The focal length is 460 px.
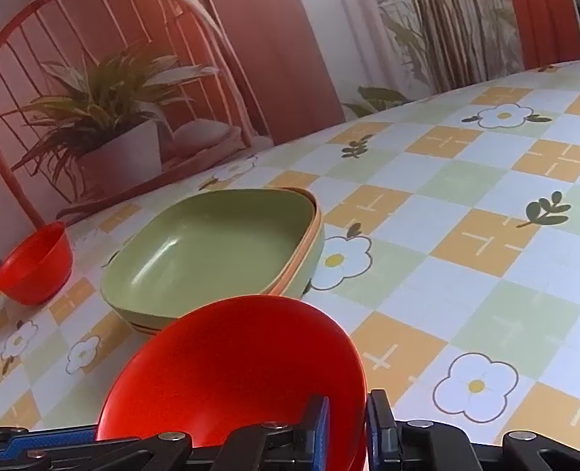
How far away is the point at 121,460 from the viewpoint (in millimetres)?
80

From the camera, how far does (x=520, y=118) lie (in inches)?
16.25

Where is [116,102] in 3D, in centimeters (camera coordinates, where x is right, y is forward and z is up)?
(-26.1, 65.7, 20.3)

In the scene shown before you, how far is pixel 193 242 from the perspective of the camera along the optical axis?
1.337 ft

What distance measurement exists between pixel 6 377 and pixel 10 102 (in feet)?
1.375

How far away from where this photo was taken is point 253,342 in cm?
19.3

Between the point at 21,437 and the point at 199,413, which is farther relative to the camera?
the point at 199,413

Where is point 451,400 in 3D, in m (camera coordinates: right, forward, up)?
(0.081, 0.218, -0.083)

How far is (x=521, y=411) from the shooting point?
0.195 metres

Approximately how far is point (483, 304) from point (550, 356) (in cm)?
5.6

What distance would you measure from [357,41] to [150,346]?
22.32 inches

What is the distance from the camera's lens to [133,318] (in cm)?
30.5

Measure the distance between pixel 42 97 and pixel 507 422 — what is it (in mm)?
710

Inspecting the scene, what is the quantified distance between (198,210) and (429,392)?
25.8 cm

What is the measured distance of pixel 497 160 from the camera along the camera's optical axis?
1.211 ft

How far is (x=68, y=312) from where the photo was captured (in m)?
0.462

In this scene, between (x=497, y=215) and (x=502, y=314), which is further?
(x=497, y=215)

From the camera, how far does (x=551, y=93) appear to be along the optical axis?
17.02 inches

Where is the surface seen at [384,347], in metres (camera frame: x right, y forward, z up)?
(0.054, 0.264, -0.065)

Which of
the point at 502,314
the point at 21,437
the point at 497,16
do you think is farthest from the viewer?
the point at 497,16

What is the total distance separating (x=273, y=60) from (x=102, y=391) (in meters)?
0.498

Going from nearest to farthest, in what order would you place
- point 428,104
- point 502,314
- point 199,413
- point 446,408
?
point 199,413 < point 446,408 < point 502,314 < point 428,104

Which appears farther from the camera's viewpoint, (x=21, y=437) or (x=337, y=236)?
(x=337, y=236)
